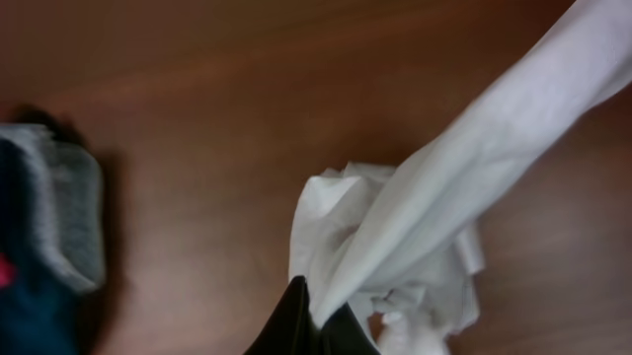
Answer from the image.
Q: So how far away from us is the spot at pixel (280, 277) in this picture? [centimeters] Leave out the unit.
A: 37.7
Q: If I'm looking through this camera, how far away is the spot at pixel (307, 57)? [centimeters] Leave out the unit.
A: 45.8
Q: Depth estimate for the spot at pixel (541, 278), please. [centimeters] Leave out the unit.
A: 35.9
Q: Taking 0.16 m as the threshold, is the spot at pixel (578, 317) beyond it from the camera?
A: Yep
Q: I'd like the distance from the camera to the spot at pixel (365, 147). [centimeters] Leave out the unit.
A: 41.5
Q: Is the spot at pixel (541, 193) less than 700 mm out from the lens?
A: Yep
